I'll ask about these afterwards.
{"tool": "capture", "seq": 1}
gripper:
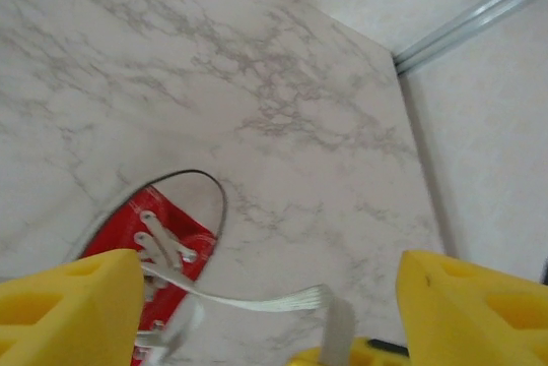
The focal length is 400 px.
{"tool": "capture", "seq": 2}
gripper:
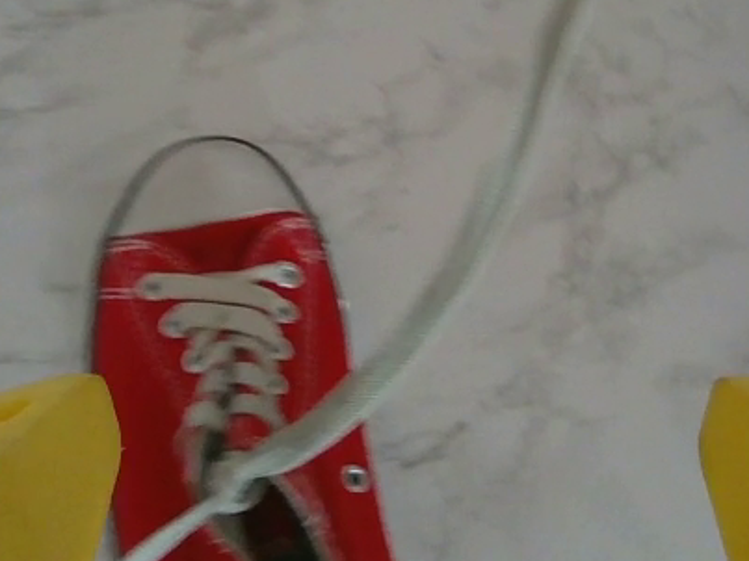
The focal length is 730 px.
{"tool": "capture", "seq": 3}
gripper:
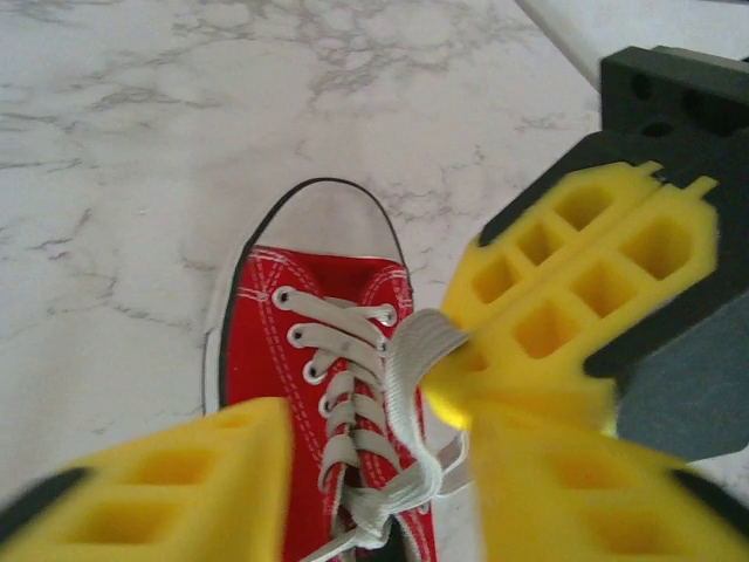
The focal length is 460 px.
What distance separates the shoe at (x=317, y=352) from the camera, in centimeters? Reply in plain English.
17.1 centimetres or so.
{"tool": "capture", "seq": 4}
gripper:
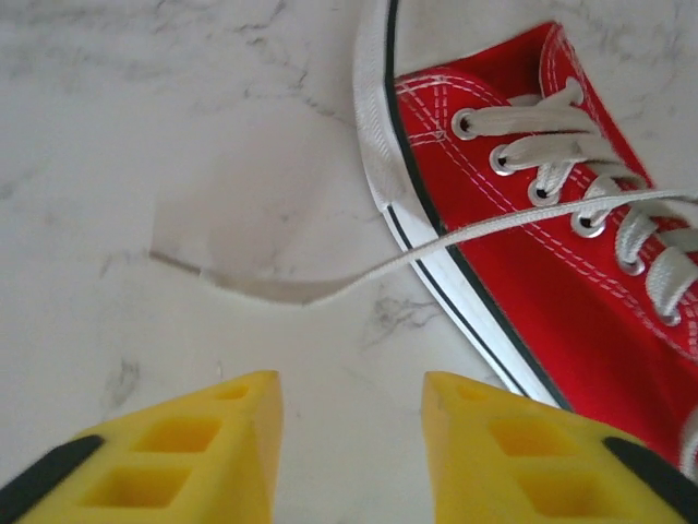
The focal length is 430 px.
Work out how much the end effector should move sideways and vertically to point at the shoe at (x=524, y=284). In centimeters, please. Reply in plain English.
Move 5.2 centimetres right and 0.3 centimetres up.
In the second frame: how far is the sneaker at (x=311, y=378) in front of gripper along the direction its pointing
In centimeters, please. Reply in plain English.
9.6 centimetres more.
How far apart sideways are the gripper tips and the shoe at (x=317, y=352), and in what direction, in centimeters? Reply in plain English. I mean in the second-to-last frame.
2.3 centimetres left to line up with the shoe at (x=317, y=352).
